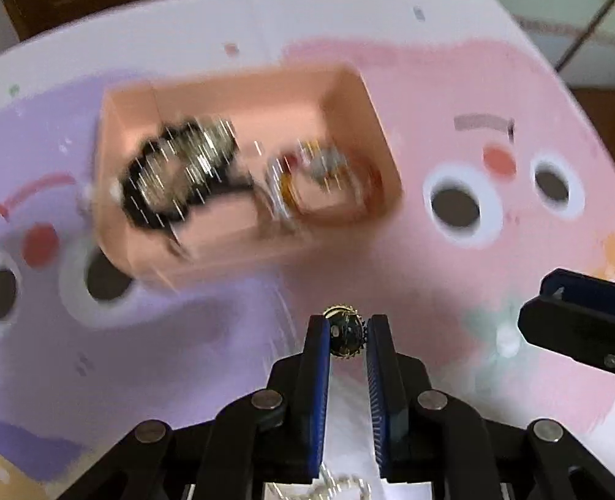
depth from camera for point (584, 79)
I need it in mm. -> 1258 millimeters
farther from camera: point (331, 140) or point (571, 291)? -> Point (331, 140)
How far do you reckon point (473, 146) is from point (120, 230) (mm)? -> 275 millimeters
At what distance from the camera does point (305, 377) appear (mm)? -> 95 millimeters
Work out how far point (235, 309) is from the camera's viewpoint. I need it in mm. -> 224 millimeters
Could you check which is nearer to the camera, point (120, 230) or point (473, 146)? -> Point (120, 230)
